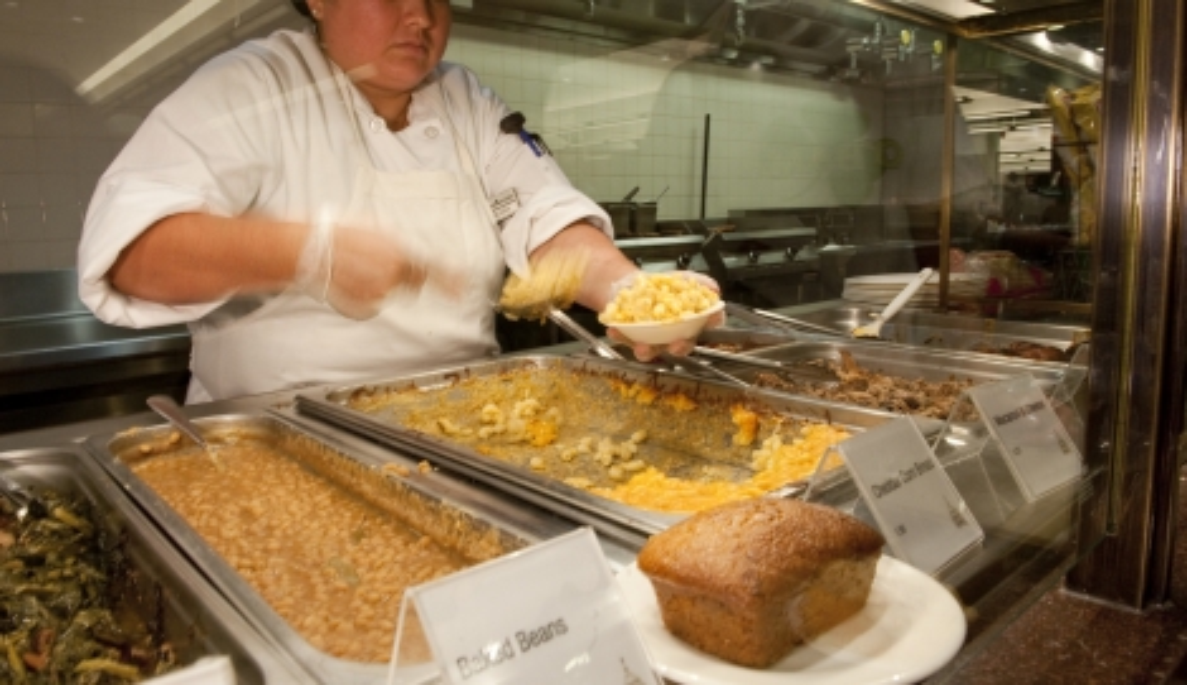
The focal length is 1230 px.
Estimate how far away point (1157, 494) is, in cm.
104.1
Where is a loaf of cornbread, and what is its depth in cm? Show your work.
Pixel: (761, 577)
Edge pixels: (655, 590), (877, 559)
Apparent span = sqrt((877 - 655)^2 + (590 - 559)^2) = 224 px
True span ≈ 12.5 cm
Depth = focal length * true span / apparent span = 1230 * 12.5 / 224 = 68.6 cm
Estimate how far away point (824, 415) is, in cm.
116.2
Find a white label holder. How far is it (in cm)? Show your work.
Pixel: (910, 496)
Edge pixels: (867, 430), (953, 559)
Apparent span = sqrt((953 - 867)^2 + (559 - 430)^2) = 155 px
True span ≈ 9.8 cm
Depth = focal length * true span / apparent span = 1230 * 9.8 / 155 = 77.8 cm
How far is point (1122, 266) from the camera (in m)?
0.98
